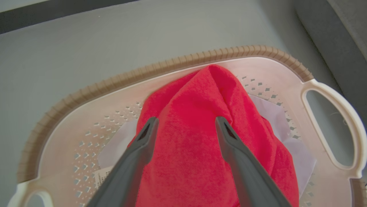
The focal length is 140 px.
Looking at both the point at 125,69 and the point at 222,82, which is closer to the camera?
the point at 222,82

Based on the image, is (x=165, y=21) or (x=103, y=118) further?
(x=165, y=21)

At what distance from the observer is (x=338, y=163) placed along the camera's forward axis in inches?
5.82

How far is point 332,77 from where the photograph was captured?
0.357 metres

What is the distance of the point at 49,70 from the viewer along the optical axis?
0.265 m

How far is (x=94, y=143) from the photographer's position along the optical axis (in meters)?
0.171

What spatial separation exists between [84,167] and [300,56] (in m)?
0.512

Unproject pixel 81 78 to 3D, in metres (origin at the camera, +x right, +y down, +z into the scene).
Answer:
(-0.202, -0.061, 0.270)

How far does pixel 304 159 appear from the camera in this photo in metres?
0.181

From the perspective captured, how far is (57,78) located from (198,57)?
0.946 feet

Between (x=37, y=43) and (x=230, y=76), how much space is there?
390mm

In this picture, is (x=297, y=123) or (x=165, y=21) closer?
(x=297, y=123)

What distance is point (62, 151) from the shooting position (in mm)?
126

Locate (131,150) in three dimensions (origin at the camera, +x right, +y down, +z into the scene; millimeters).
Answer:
(-28, 22, 76)

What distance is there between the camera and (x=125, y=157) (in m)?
0.071

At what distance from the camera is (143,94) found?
0.157 meters

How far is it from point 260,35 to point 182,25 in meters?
0.204
